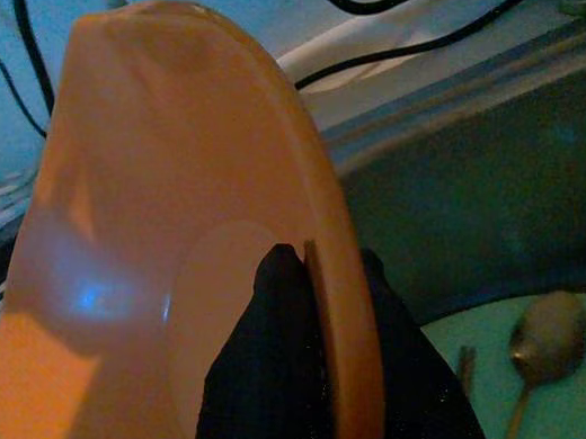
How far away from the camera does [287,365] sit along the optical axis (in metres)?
0.061

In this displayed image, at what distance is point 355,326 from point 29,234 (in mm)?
177

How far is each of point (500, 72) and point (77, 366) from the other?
0.258 m

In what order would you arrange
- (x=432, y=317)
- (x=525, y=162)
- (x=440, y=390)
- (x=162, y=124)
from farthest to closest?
(x=432, y=317)
(x=525, y=162)
(x=162, y=124)
(x=440, y=390)

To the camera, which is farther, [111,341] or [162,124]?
[111,341]

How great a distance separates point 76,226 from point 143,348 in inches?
2.25

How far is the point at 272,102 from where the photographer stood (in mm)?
78

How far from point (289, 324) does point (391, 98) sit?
0.818 ft

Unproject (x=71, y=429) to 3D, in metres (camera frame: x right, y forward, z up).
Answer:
(-0.088, 0.175, -0.084)

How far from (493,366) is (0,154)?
431 mm

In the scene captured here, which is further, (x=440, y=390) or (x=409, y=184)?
(x=409, y=184)

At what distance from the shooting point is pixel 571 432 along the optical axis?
9.31 inches

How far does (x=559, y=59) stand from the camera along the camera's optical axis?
234 mm

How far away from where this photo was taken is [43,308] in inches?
7.56

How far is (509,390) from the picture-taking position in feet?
0.873

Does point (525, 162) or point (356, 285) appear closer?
point (356, 285)

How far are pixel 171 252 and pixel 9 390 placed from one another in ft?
0.312

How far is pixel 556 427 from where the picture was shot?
0.794 ft

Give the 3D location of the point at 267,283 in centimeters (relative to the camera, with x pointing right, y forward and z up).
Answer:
(-0.4, 7.3, -1.0)

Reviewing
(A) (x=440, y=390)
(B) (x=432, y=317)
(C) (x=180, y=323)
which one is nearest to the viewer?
(A) (x=440, y=390)

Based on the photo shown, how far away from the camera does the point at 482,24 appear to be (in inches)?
11.04

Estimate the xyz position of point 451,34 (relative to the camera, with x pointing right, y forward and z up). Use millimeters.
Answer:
(98, 286, 115)

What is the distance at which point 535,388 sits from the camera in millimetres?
260
